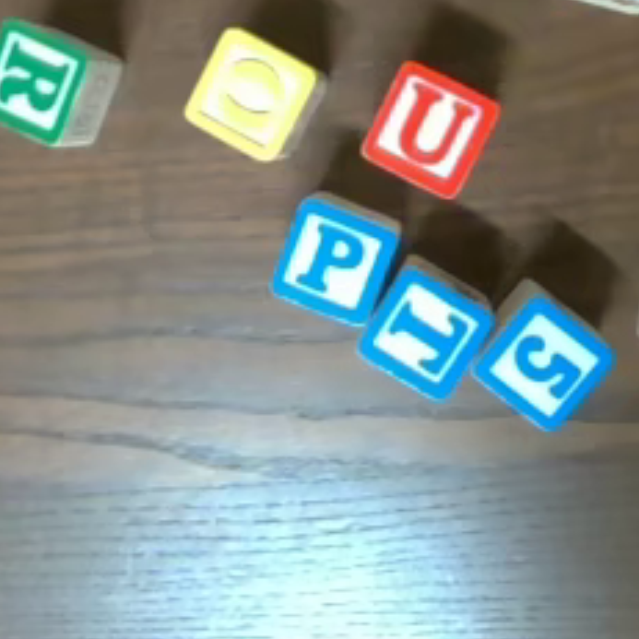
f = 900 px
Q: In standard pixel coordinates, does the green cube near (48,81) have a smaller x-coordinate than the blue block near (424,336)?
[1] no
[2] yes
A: [2] yes
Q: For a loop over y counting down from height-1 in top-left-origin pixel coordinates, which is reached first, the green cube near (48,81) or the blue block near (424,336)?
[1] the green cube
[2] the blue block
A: [2] the blue block
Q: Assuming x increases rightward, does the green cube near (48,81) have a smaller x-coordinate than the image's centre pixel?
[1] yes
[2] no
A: [1] yes
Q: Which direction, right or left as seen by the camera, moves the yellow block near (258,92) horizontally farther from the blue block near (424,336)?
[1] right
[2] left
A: [2] left
